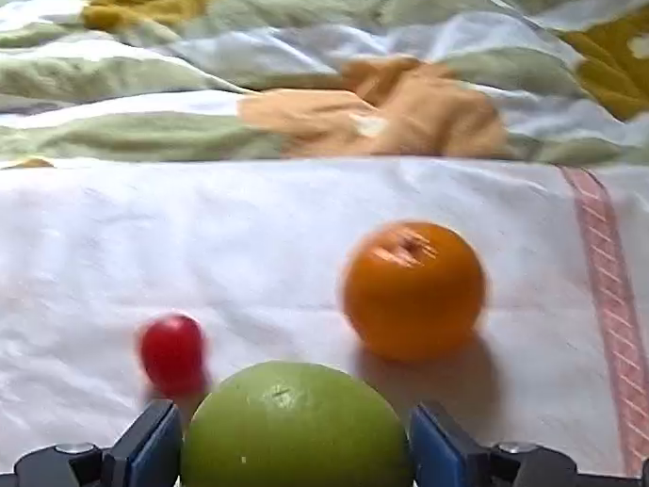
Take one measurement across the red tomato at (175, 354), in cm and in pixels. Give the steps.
Physical size ~ 2.8 cm
Edges: (139, 356), (203, 354)
Size in the image = sqrt((203 - 139)**2 + (356 - 354)**2) = 64 px
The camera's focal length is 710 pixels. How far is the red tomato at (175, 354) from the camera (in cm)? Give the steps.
Distance = focal length * physical size / size in the image = 710 * 2.8 / 64 = 31.1 cm
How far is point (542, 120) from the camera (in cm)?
69.5
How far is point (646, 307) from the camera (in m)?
0.30
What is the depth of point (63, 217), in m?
0.40
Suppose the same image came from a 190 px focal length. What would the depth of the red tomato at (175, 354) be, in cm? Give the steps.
Distance = focal length * physical size / size in the image = 190 * 2.8 / 64 = 8.3 cm
